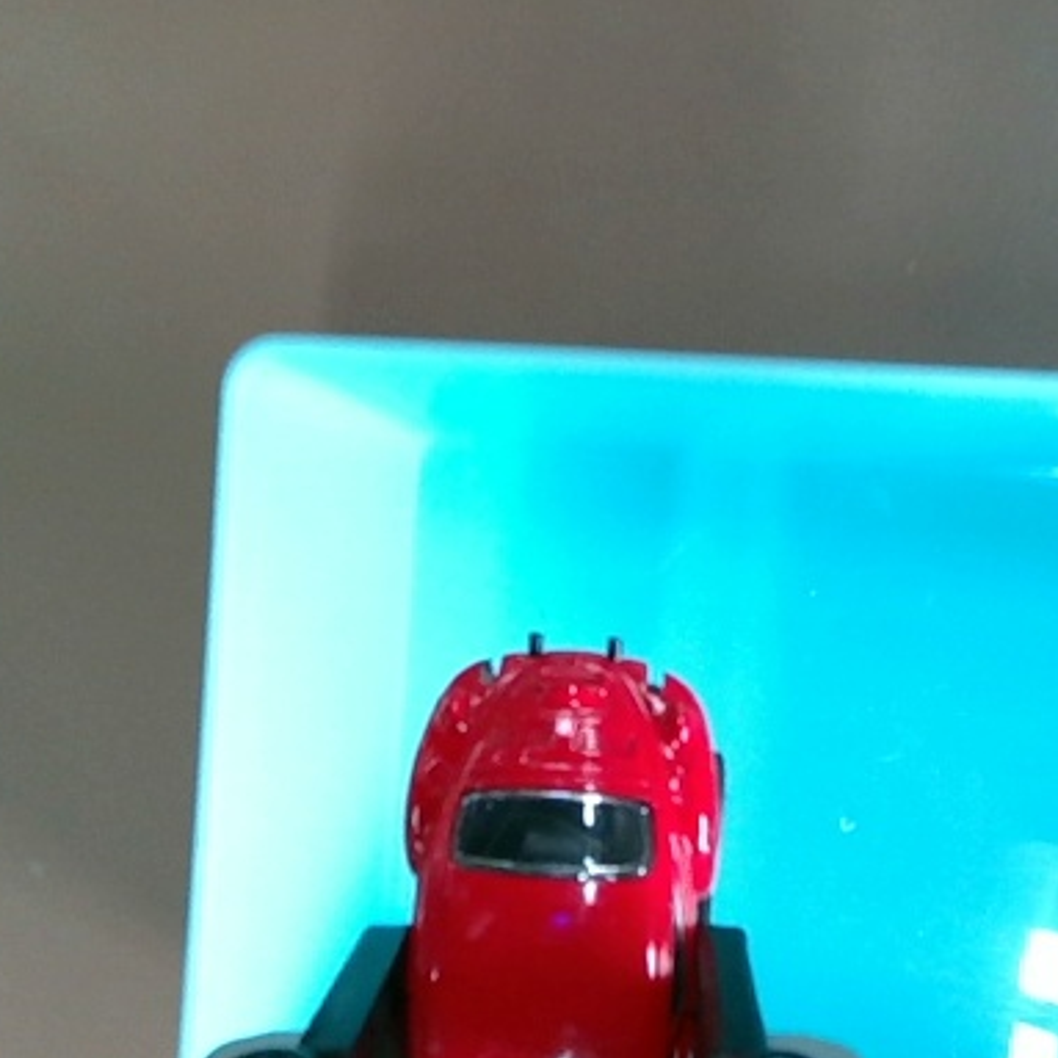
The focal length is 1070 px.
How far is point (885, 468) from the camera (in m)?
0.310
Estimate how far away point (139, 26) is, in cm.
34.4
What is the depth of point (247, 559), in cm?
25.0
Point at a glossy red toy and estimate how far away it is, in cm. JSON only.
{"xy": [556, 984], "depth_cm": 13.8}
